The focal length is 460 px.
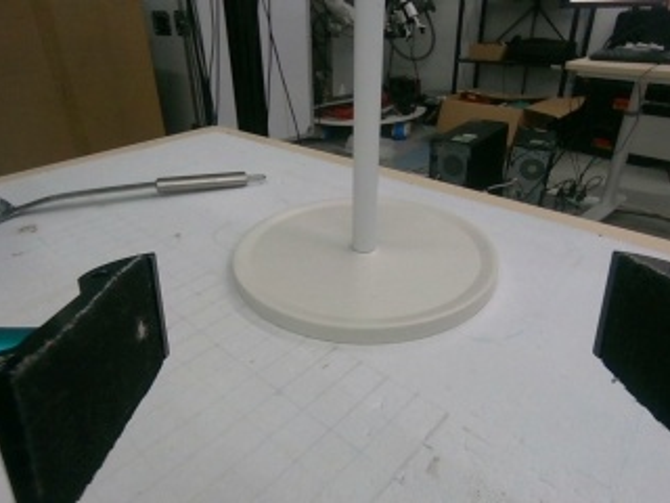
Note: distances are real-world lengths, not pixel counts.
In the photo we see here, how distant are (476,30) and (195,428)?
3521 millimetres

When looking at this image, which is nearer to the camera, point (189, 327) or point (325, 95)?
point (189, 327)

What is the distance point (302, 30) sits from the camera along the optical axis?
8.047 feet

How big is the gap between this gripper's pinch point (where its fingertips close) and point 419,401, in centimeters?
15.5

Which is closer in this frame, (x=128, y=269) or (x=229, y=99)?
(x=128, y=269)

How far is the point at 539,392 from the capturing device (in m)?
0.248

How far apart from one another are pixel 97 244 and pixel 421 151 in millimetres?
2566

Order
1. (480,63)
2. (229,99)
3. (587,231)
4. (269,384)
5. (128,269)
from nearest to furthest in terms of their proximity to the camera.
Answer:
(128,269) < (269,384) < (587,231) < (229,99) < (480,63)

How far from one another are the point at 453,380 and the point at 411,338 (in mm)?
39

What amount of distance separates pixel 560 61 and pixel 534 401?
300.1cm

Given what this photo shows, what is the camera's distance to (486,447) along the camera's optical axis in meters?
0.218

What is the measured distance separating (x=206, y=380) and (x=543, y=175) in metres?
1.685

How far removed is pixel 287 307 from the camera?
0.985ft

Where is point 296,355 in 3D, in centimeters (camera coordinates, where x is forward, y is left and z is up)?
(27.7, 2.4, -6.3)

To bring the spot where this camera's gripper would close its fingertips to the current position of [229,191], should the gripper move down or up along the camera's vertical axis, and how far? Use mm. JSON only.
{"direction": "up", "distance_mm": 74}

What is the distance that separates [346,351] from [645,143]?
1.876 metres

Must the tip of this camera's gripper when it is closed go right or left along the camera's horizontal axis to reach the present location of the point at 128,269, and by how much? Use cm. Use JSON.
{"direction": "left", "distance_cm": 4.4}

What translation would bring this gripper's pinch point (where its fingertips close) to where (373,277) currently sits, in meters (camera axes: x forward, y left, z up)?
(0.216, -0.020, -0.013)

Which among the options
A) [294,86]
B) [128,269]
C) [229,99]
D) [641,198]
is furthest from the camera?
[294,86]

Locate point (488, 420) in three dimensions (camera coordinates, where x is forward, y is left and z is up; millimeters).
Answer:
(232, -78, -86)

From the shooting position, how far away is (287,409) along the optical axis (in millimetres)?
239

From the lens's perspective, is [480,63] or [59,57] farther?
[480,63]

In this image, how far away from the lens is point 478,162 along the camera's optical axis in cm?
174.7

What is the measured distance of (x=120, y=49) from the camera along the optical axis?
181.8 centimetres

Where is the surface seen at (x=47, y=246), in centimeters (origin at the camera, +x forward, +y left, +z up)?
(40.7, 26.1, 0.5)

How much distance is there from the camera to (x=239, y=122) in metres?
1.580

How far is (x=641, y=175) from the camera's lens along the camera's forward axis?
235.2 cm
